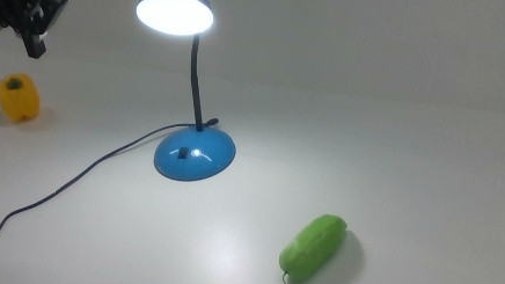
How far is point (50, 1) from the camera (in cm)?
81.9
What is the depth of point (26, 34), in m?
0.868
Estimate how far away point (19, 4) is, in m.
0.829
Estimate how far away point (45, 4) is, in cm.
82.8
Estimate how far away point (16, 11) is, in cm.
84.0
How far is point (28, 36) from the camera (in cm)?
87.1
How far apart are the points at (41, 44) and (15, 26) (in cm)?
3.9
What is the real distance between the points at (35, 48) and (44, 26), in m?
0.051
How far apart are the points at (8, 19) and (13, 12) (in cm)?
1.2
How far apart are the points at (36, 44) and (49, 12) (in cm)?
7.1
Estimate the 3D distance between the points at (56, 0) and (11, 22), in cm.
8.2
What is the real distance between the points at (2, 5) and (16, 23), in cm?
3.0
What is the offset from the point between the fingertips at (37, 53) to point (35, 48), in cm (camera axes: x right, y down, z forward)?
0.2, -0.6, -1.8
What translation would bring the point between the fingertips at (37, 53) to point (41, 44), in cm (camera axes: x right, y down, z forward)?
0.9, -1.0, -2.0
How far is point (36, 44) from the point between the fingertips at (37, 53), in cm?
2.4
